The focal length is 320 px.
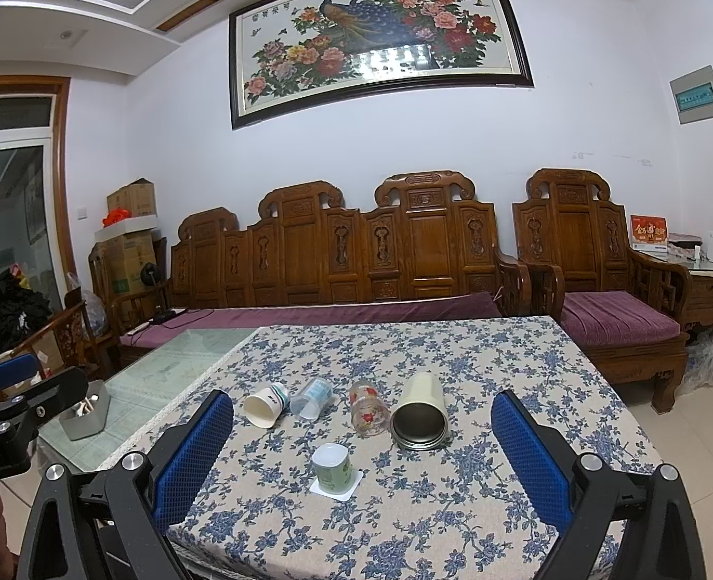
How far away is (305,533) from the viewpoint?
31.5 cm

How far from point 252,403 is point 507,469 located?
0.454 m

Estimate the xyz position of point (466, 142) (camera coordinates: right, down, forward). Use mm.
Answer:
(578, -787, 1496)

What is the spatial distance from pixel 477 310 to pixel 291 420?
101.1 cm

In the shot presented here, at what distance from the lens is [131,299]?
1.697 meters

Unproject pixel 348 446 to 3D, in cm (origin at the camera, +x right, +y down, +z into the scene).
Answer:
(-1.3, 25.7, 48.4)

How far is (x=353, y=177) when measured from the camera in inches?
66.83

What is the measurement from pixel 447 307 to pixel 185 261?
175.0 centimetres

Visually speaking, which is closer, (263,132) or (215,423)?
(215,423)

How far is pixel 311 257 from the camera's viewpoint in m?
1.779

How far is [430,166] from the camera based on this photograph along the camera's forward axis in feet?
5.181

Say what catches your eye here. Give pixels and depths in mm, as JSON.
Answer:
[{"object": "table", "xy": [468, 553], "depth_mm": 255}, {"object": "matching armchair", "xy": [598, 277], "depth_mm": 1334}]

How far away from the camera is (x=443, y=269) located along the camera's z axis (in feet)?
5.183

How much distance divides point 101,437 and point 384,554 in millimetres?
662

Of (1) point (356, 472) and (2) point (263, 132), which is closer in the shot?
(1) point (356, 472)

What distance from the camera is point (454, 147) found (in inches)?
59.92

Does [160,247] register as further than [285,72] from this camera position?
Yes

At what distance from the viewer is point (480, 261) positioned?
1536 millimetres
